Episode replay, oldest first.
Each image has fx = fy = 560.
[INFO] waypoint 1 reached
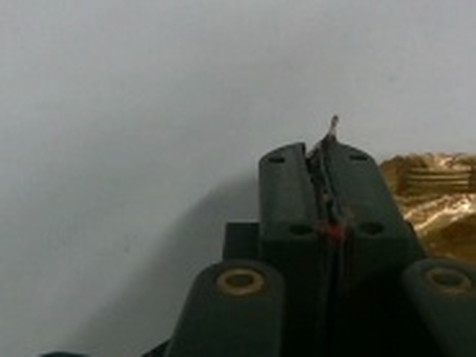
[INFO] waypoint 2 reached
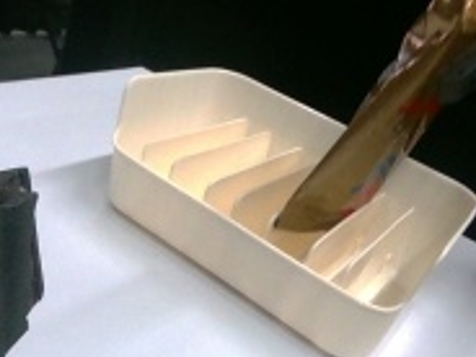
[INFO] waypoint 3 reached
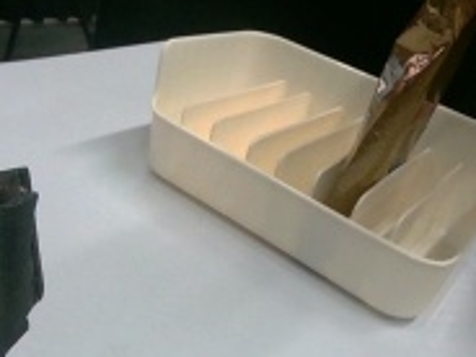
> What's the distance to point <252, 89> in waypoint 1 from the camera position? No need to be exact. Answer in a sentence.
The depth is 13 cm.
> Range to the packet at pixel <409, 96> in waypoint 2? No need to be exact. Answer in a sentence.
The packet at pixel <409, 96> in waypoint 2 sits about 32 cm away.
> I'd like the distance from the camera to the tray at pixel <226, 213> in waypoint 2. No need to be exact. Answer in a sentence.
That's 36 cm.
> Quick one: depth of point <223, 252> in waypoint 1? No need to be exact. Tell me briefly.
About 9 cm.
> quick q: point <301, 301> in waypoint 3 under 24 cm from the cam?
no
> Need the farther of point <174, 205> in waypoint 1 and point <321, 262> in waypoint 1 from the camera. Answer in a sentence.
Point <174, 205> in waypoint 1 is the more distant one.
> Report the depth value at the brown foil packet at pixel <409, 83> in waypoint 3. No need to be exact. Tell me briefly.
Roughly 30 cm from the viewpoint.
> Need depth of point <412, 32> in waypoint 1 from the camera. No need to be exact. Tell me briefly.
Around 14 cm.
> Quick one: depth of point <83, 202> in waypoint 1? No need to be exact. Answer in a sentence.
It's roughly 12 cm from the lens.
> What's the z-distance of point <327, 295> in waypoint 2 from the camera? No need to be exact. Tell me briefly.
Somewhere near 31 cm.
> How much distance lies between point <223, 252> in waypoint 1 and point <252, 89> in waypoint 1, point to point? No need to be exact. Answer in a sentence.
I'd say 5 cm.
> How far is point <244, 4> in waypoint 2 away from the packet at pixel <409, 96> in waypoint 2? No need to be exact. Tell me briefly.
Close to 111 cm.
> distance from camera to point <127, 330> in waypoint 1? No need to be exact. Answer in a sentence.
It's roughly 11 cm from the lens.
